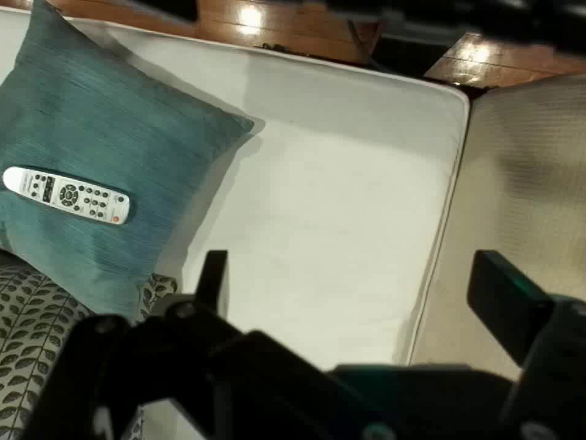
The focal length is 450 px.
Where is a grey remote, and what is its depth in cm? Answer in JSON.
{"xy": [68, 196], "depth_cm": 60.0}
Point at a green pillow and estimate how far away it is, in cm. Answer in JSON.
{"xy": [114, 116], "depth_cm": 61.6}
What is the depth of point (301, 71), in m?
0.70
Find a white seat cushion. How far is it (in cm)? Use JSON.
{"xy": [333, 202], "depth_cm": 71.6}
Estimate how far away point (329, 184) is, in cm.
71.4
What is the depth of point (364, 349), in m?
0.73
